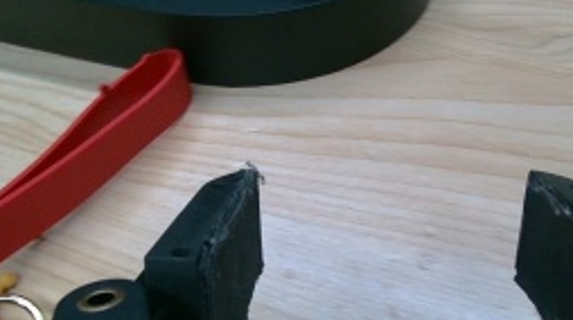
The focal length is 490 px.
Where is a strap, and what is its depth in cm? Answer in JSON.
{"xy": [66, 183], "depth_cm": 13.9}
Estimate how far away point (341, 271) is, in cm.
13.4
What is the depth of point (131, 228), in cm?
14.4
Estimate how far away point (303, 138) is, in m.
0.164
